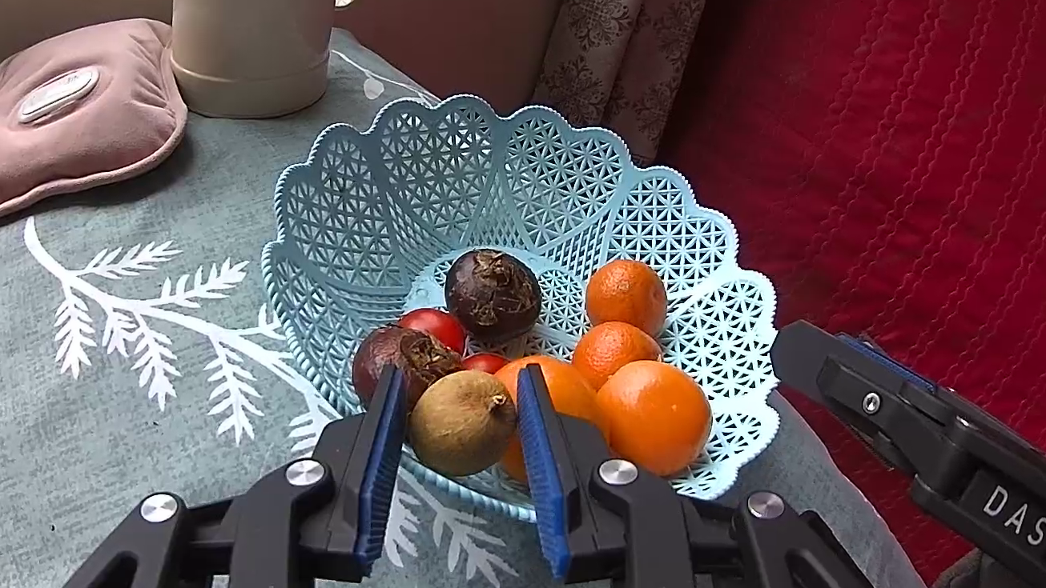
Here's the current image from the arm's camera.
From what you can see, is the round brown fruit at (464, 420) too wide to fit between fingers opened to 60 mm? no
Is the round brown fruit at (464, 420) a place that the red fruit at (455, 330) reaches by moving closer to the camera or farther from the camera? closer
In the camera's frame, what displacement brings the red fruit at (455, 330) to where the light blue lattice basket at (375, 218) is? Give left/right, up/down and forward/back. left: 37 mm; up: 45 mm; forward: 41 mm
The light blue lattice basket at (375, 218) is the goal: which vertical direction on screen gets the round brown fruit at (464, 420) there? up
